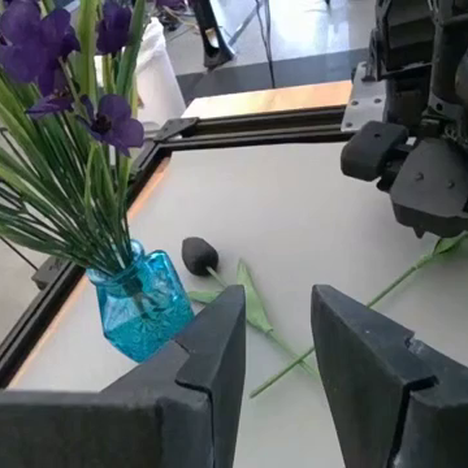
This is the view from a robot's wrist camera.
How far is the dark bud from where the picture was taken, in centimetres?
around 43.9 cm

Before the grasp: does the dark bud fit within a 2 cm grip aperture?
nope

